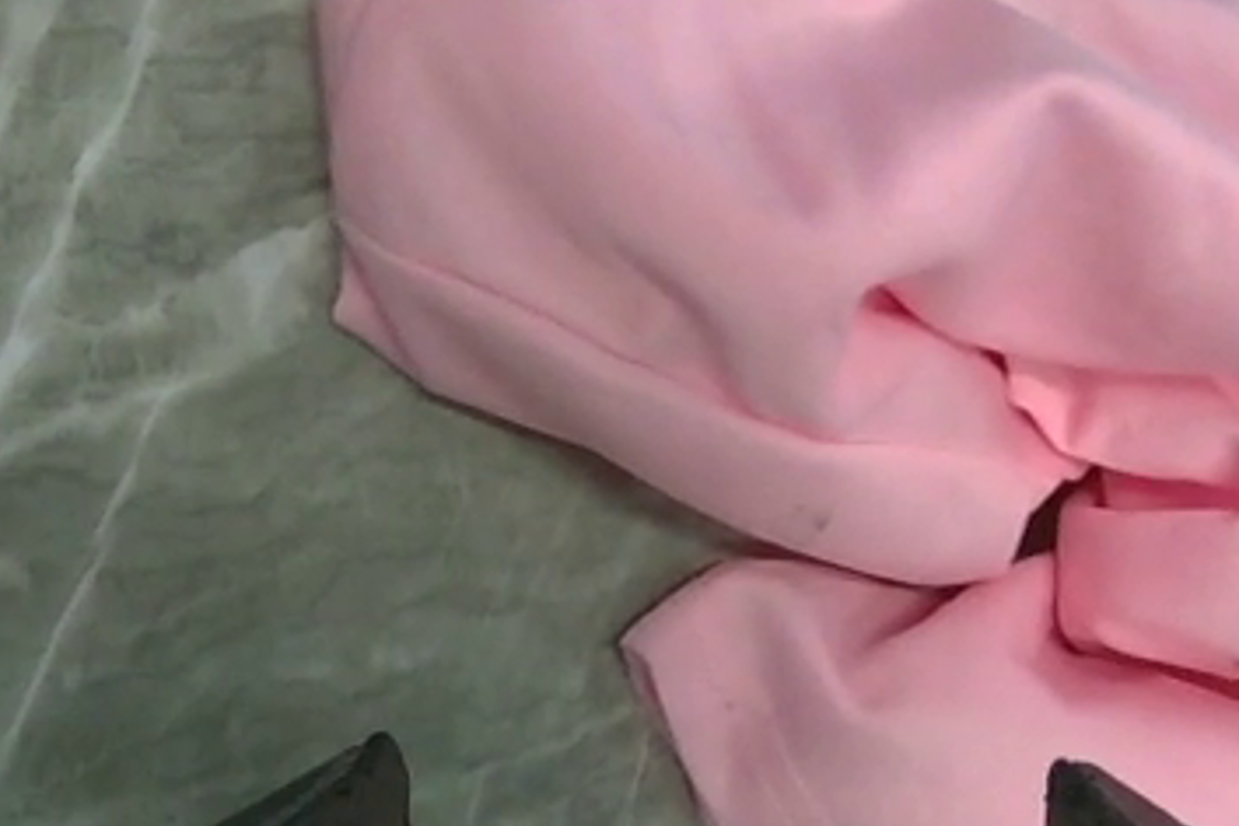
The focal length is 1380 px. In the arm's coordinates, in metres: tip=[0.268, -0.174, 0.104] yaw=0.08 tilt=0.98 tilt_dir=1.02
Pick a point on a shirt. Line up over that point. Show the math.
Shirt: at (729, 796)
Spot straight below the gripper: (359, 663)
Error right in the picture: about 0.063 m
Error up in the picture: about -0.029 m
Picture right, in the arm's axes = (cos(yaw), sin(yaw)) = (cos(0.08), sin(0.08)) = (0.997, 0.080)
Picture up, in the arm's axes = (-sin(yaw), cos(yaw)) = (-0.080, 0.997)
Move = error right * picture right + error up * picture up = 0.063 * (0.997, 0.080) + (-0.029) * (-0.080, 0.997) = (0.065, -0.024) m
Goal = tip + move = (0.268, -0.174) + (0.065, -0.024) = (0.333, -0.198) m
Length of the move = sqrt(0.065^2 + (-0.024)^2) = 0.069 m
Lined up to begin with (within 0.02 m)? 0.069 >= 0.02, so no
